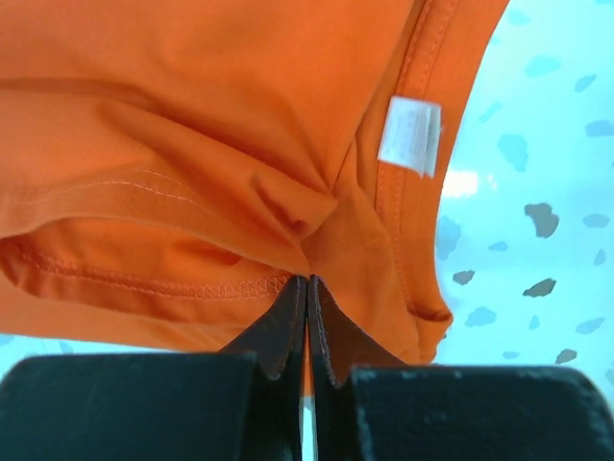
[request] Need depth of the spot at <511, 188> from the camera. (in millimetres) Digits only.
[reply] 179
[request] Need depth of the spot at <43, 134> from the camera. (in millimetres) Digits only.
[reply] 145
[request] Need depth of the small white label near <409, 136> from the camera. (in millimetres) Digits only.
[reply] 161
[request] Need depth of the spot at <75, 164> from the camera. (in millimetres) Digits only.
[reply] 143
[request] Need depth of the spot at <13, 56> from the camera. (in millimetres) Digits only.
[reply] 153
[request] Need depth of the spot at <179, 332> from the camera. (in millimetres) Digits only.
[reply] 196
